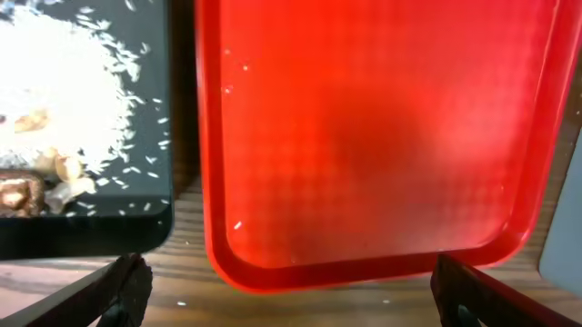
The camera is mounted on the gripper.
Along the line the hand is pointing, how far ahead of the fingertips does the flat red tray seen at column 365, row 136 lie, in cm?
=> 15.0 cm
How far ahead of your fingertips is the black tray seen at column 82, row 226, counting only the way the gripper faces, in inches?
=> 3.7 in
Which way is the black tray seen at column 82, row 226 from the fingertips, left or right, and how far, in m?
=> left by 0.146 m
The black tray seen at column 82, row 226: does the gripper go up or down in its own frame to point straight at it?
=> down
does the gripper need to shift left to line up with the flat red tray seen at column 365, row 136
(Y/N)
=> N
